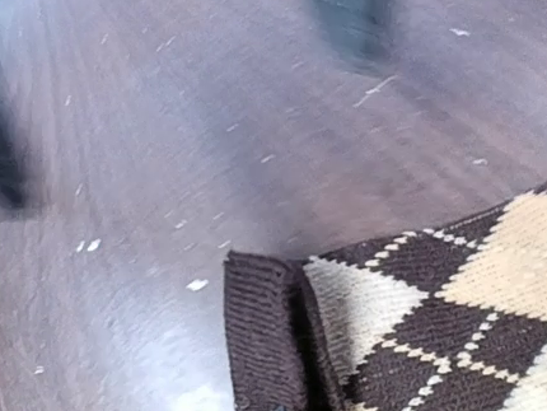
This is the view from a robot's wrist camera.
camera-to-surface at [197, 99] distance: 0.17 m
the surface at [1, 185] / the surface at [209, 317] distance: 0.07 m
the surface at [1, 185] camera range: 0.07 m
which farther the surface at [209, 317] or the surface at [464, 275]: the surface at [209, 317]
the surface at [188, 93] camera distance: 0.18 m
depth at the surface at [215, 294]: 0.13 m
